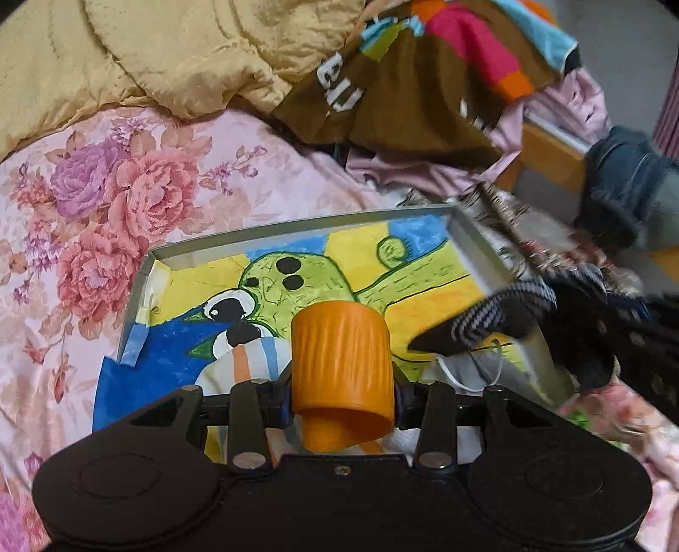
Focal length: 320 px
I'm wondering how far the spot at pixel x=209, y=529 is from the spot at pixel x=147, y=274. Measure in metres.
0.306 m
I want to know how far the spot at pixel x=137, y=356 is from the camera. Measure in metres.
0.215 m
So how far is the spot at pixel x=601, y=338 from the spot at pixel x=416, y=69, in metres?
0.382 m
